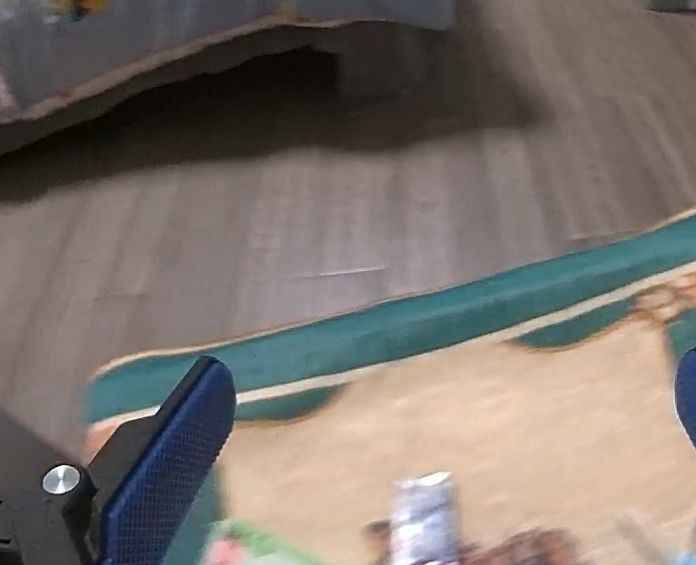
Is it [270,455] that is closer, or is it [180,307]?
[270,455]

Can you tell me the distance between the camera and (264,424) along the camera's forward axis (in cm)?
36.3

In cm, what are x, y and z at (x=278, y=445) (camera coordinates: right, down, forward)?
(-4.8, 10.6, 35.4)

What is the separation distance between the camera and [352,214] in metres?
0.80

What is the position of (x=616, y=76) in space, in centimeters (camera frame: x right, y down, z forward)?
(46.7, -36.0, 85.3)

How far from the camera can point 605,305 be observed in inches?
13.22

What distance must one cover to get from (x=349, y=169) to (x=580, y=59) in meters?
0.49

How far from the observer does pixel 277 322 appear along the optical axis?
2.367 ft

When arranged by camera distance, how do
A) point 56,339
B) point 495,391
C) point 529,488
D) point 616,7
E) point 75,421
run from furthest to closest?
point 616,7 → point 56,339 → point 75,421 → point 495,391 → point 529,488

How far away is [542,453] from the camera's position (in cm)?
30.8

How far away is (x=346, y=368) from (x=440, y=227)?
42.3 cm

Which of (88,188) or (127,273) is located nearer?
(127,273)

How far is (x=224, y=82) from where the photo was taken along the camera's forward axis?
1.14m

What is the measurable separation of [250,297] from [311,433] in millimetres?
426

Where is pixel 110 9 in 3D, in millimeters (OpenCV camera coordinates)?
(-433, -442, 821)

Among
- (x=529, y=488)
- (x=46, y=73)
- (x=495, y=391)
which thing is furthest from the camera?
(x=46, y=73)

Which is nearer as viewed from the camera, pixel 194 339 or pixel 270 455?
pixel 270 455

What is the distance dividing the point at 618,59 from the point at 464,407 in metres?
0.84

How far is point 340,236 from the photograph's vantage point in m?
0.79

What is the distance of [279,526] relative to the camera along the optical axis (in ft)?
1.07

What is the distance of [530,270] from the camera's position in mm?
366

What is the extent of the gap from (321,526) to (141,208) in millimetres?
761

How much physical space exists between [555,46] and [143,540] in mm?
1088
